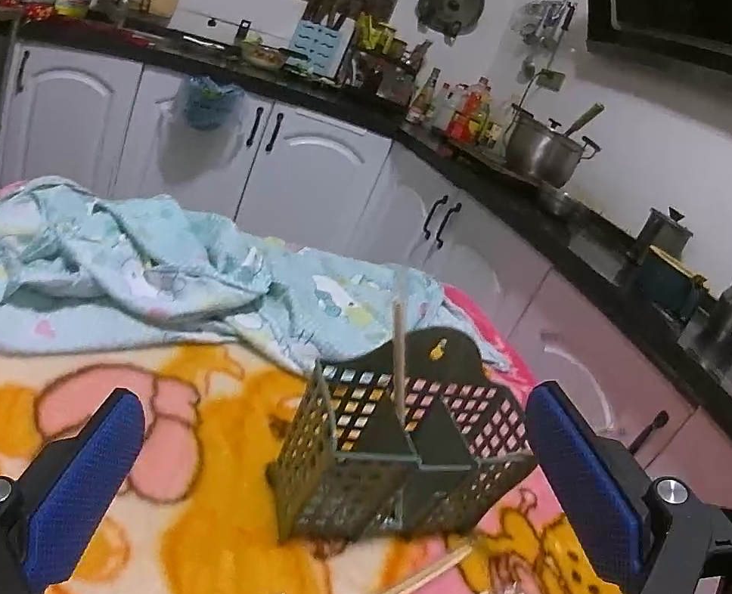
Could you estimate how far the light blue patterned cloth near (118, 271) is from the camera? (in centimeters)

43.4 centimetres

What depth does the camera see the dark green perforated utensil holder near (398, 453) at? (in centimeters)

30.5 centimetres

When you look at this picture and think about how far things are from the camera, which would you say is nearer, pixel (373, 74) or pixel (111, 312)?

Pixel (111, 312)

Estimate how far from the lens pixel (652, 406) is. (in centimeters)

58.3 centimetres

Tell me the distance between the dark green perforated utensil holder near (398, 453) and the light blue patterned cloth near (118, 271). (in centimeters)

33.3 centimetres

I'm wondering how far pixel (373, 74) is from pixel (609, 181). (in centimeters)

102.0 centimetres

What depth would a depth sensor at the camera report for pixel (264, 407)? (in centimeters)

41.5 centimetres

